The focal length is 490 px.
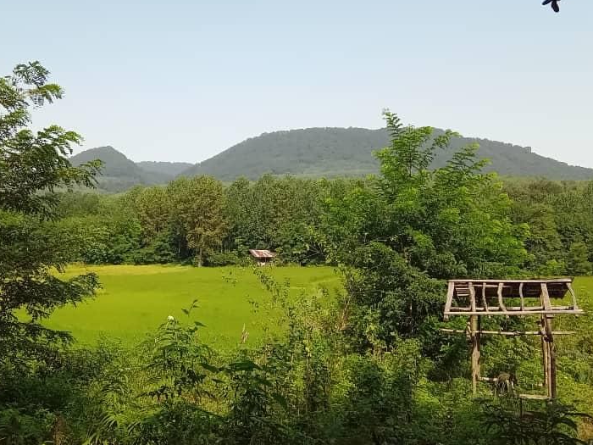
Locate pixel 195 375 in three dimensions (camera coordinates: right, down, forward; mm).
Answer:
(-1274, 1896, 6181)

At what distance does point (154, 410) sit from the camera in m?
6.32

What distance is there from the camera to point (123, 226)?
11325 millimetres

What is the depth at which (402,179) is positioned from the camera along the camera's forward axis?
13970mm

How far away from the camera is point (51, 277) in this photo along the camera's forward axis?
7.13 metres

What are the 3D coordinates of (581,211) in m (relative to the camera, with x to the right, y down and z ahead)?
(31.81, -1.35, 58.47)

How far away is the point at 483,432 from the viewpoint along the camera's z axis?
6.06m

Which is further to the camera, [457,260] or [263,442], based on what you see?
[457,260]

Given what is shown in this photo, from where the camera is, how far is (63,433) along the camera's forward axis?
625cm

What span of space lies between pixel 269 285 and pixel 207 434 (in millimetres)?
6243

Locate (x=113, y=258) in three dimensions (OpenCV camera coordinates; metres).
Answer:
(-22.19, 4.40, 58.59)

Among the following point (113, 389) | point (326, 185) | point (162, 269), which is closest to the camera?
point (113, 389)

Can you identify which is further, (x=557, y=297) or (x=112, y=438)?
(x=557, y=297)

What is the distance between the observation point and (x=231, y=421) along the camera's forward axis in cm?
587

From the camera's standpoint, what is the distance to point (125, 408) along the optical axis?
255 inches

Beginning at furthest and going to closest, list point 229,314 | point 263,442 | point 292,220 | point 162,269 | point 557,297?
point 292,220
point 162,269
point 229,314
point 557,297
point 263,442

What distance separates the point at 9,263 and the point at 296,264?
1753 inches

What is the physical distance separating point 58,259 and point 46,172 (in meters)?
1.33

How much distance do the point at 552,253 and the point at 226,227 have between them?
36421mm

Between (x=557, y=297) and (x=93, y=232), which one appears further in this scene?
(x=557, y=297)

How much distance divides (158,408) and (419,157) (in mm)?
10368

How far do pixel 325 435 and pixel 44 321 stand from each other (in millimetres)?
19307

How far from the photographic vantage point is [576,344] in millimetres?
13471
